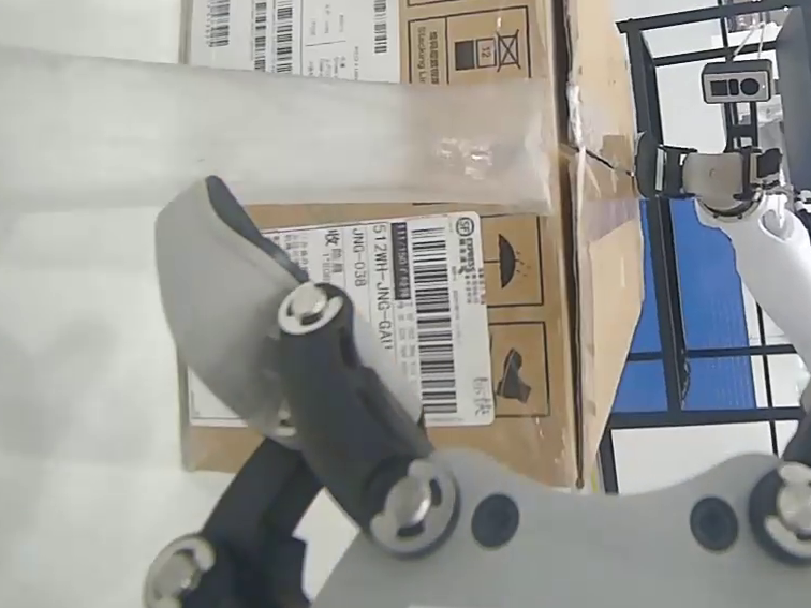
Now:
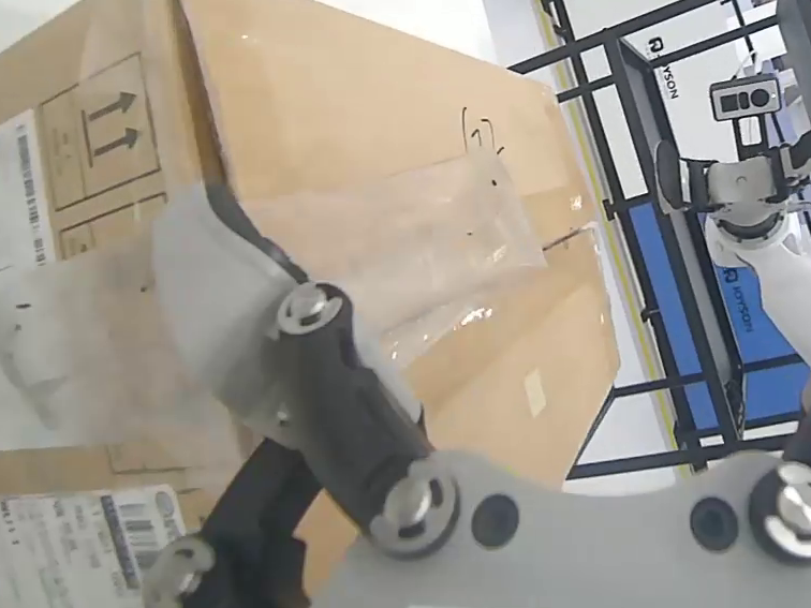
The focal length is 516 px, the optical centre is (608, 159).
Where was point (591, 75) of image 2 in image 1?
hidden
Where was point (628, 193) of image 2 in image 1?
hidden
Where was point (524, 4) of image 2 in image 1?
out of view
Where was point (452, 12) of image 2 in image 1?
out of view
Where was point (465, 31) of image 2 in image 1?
out of view
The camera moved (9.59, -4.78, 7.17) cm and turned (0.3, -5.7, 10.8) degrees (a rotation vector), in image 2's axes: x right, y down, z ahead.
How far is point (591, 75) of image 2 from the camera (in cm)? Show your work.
Same point in image 1: hidden, so can't triangulate
Depth ≈ 327.6 cm
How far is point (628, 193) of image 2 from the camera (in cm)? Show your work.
Same point in image 1: hidden, so can't triangulate
Depth ≈ 332.7 cm
